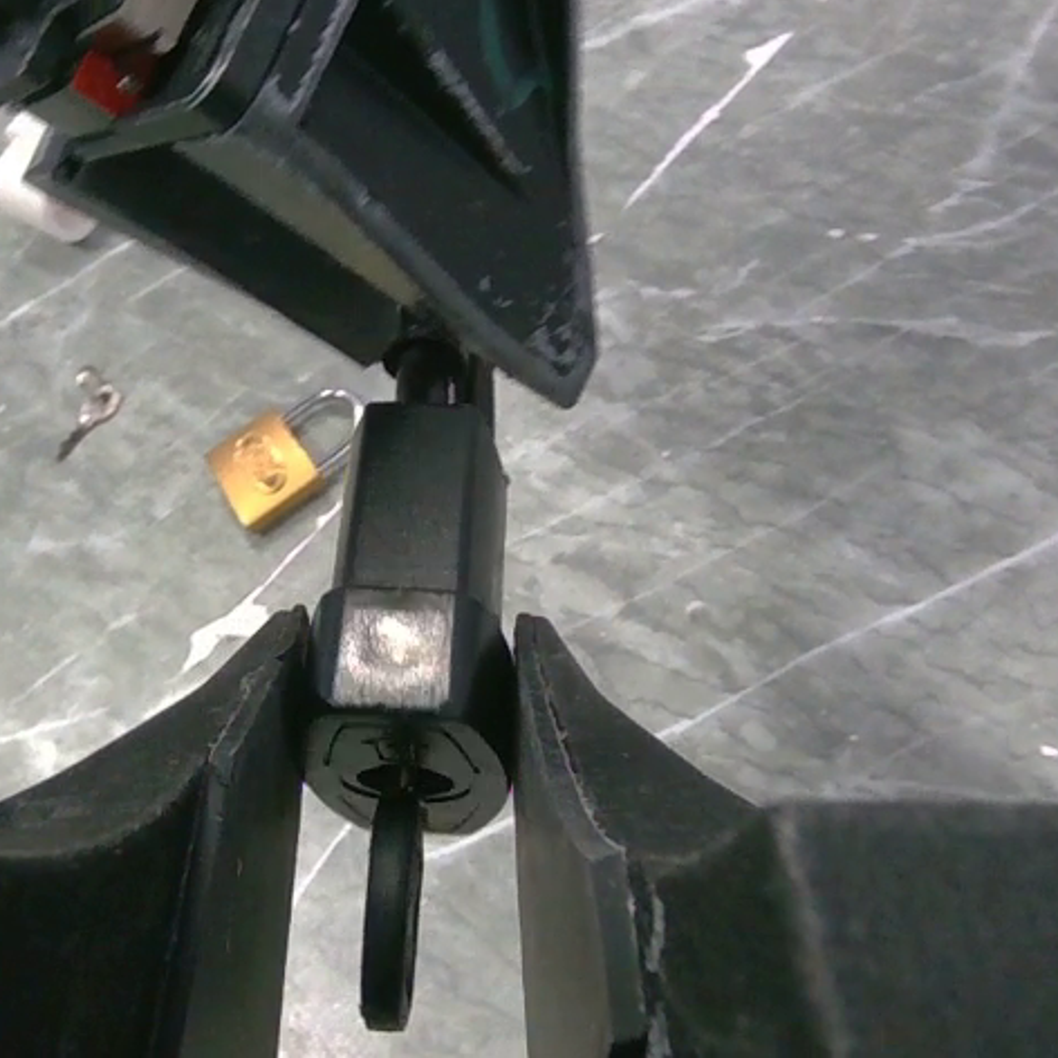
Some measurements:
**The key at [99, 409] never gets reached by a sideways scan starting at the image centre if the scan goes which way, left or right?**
Right

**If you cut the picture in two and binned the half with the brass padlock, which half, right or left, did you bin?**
Left

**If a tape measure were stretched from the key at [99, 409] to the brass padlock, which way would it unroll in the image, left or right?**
Right

